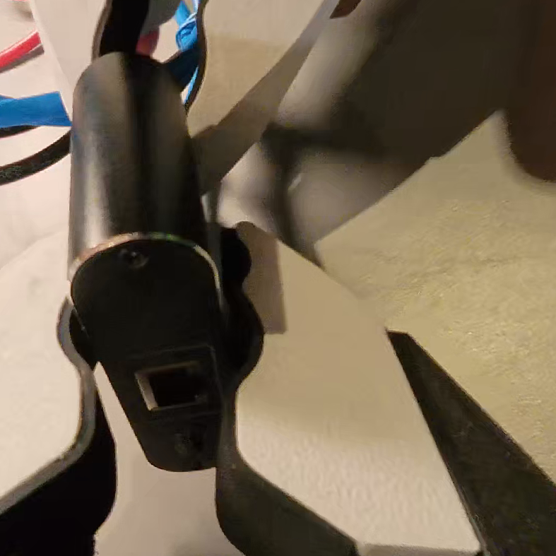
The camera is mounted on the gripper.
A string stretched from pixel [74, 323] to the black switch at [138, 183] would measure 2.9 cm.
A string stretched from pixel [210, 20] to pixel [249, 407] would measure 7.8 cm.
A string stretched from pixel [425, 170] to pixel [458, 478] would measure 9.2 cm.
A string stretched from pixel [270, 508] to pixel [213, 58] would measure 8.8 cm.
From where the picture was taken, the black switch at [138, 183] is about 7.8 cm away.
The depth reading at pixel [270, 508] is 6.9 cm.
